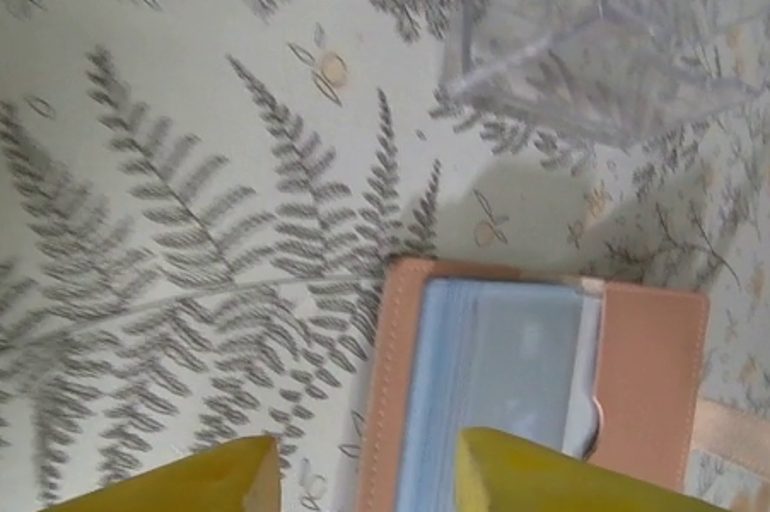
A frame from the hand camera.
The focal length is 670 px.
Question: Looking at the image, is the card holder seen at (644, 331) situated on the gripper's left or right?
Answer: Compared with the jaws, the card holder seen at (644, 331) is off to the right.

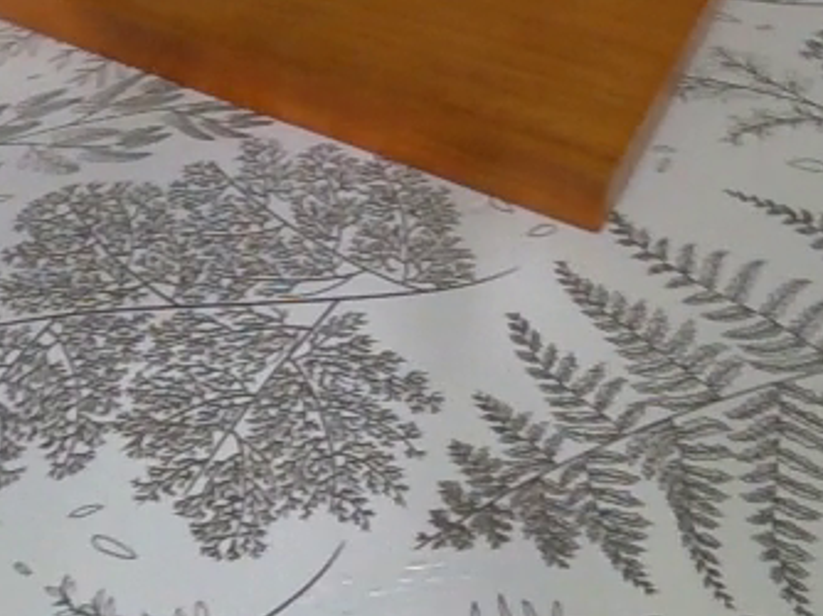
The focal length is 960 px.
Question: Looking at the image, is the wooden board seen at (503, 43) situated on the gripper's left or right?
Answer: Compared with the jaws, the wooden board seen at (503, 43) is off to the right.

